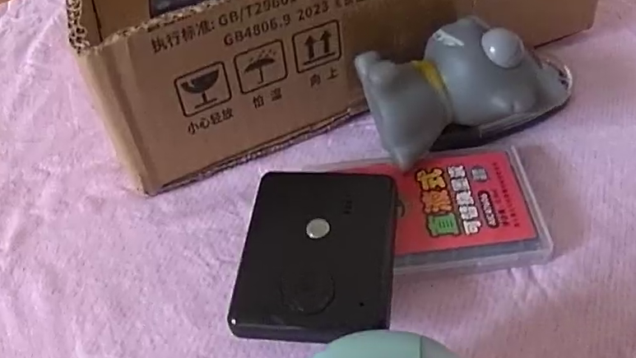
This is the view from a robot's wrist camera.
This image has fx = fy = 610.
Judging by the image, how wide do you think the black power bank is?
2.0 inches.

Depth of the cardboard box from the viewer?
8.7 inches.

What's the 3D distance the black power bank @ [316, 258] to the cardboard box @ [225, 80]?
3.1 inches.

